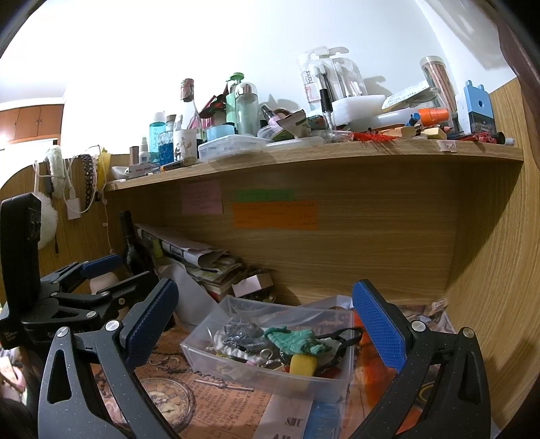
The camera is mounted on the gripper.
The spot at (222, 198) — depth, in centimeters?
51.3 cm

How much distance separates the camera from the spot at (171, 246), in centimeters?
44.0 cm

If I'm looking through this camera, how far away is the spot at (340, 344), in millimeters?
274 mm

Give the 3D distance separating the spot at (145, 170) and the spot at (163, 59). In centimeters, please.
53.3 cm

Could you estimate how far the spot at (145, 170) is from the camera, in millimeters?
367 mm

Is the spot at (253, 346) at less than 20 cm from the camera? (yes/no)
No

